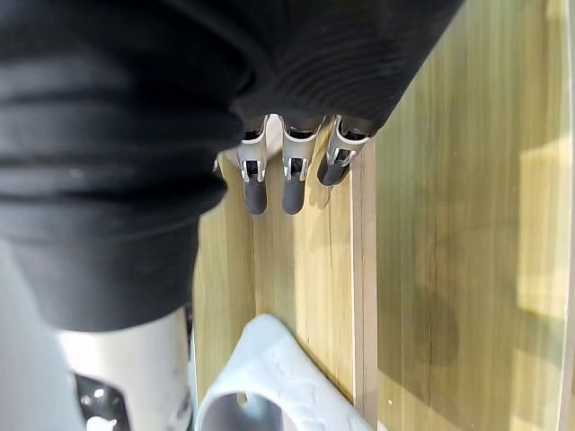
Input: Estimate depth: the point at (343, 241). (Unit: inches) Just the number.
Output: 5.7
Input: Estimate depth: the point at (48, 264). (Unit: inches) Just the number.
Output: 1.8
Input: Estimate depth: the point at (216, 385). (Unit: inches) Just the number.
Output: 7.6
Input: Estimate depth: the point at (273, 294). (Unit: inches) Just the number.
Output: 10.2
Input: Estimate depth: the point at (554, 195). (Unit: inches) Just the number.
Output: 6.6
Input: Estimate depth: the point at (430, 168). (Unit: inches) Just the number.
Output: 9.6
